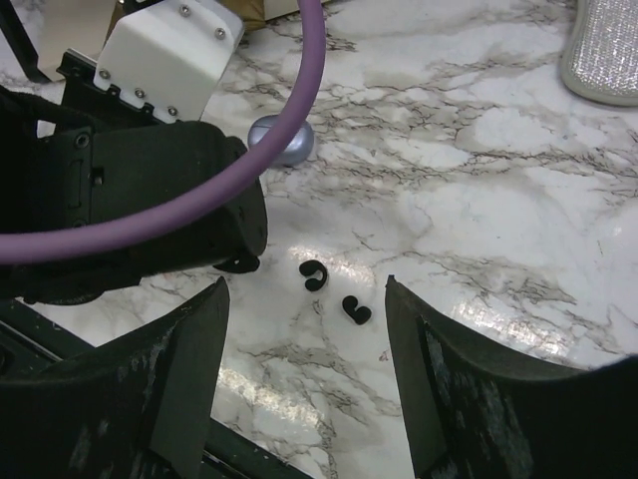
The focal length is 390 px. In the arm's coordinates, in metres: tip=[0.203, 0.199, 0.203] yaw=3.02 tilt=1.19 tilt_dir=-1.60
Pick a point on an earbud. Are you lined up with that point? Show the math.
Earbud: at (360, 314)
Going straight down, the gripper lands at: (364, 332)
Offset right in the picture ≈ -0.001 m
Offset up in the picture ≈ 0.014 m
Picture right, in the arm's axes = (cos(yaw), sin(yaw)) = (cos(3.02), sin(3.02)) = (-0.993, 0.121)
Picture up, in the arm's axes = (-sin(yaw), cos(yaw)) = (-0.121, -0.993)
Move = offset right * picture right + offset up * picture up = -0.001 * (-0.993, 0.121) + 0.014 * (-0.121, -0.993) = (-0.001, -0.014) m
Target = tip + move = (0.203, 0.199) + (-0.001, -0.014) = (0.202, 0.185) m
Distance to move = sqrt((-0.001)^2 + (-0.014)^2) = 0.014 m
Lined up (within 0.02 m)? 0.014 < 0.02, so yes
